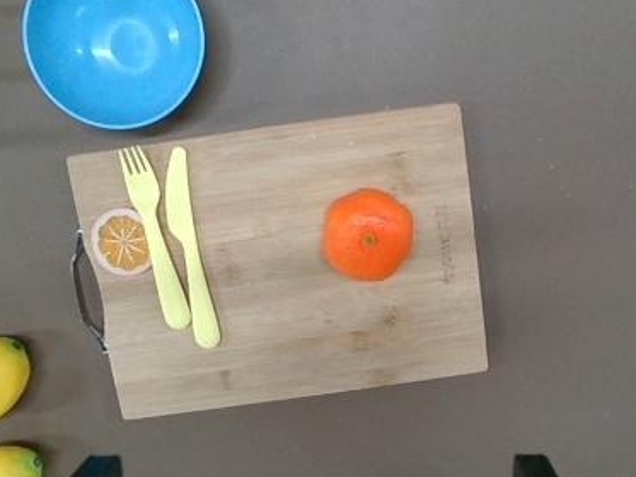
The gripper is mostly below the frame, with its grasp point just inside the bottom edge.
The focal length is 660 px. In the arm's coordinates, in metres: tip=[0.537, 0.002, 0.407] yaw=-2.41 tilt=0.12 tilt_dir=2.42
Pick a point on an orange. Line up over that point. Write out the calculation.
Orange: pixel (369, 225)
Going straight down, the gripper lands at: (342, 207)
Gap right in the image ≈ 0.020 m
Gap up in the image ≈ -0.012 m
Image right, in the arm's axes = (cos(yaw), sin(yaw)) = (cos(-2.41), sin(-2.41)) = (-0.744, -0.668)
Image up, in the arm's axes = (-sin(yaw), cos(yaw)) = (0.668, -0.744)
Move = gap right × image right + gap up × image up = 0.020 × (-0.744, -0.668) + (-0.012) × (0.668, -0.744) = (-0.023, -0.004) m
Target = tip + move = (0.537, 0.002) + (-0.023, -0.004) = (0.514, -0.002) m
Distance to move = √((-0.023)² + (-0.004)²) = 0.023 m
Lined up before the move (within 0.02 m)? 0.023 ≥ 0.02, so no
